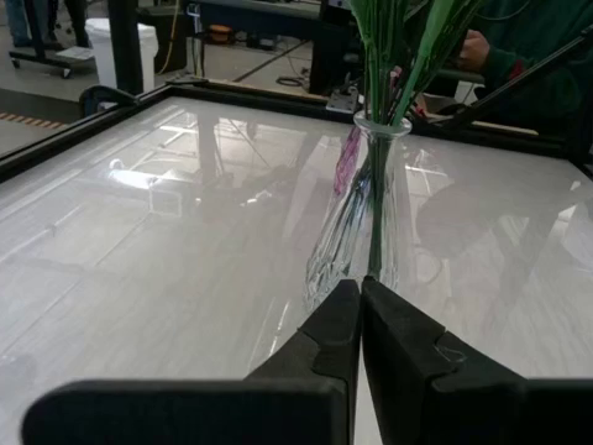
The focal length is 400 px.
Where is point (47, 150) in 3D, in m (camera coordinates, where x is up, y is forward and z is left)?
(0.086, 0.496, 0.295)

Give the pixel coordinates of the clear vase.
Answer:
(357, 211)

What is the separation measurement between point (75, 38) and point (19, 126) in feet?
4.77

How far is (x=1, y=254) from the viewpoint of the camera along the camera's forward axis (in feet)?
1.13

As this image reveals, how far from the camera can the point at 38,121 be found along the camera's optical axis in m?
3.16

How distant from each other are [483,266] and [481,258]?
0.042 feet

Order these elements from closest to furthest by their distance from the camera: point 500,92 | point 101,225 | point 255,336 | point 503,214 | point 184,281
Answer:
1. point 255,336
2. point 184,281
3. point 101,225
4. point 503,214
5. point 500,92

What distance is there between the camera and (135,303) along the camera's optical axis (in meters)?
0.31

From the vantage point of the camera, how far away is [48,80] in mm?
4005

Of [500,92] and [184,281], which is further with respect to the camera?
[500,92]

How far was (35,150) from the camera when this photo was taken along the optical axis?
1.576 feet

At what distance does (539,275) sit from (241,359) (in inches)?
12.21

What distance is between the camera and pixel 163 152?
1.804ft

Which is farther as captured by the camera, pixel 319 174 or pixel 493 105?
pixel 493 105

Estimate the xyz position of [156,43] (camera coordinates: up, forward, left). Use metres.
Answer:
(1.417, 3.260, 1.106)

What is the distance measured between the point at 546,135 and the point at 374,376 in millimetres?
850

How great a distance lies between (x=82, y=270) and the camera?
33.6cm

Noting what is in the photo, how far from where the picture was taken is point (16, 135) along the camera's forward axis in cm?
290.3
